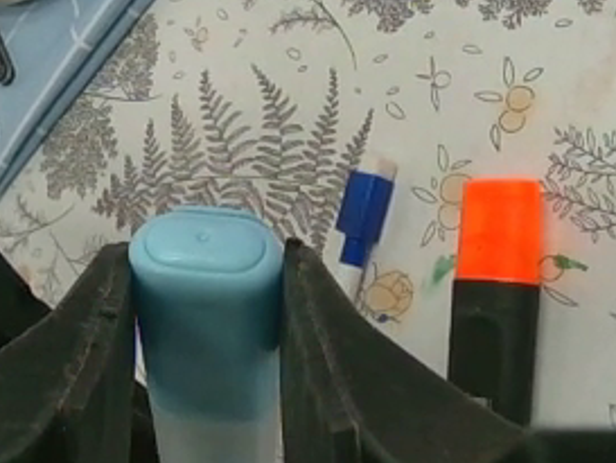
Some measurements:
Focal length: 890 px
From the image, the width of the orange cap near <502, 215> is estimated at 2.4 cm.
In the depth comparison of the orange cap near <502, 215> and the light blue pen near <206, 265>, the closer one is the light blue pen.
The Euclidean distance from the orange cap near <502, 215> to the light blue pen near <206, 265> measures 16.9 cm.
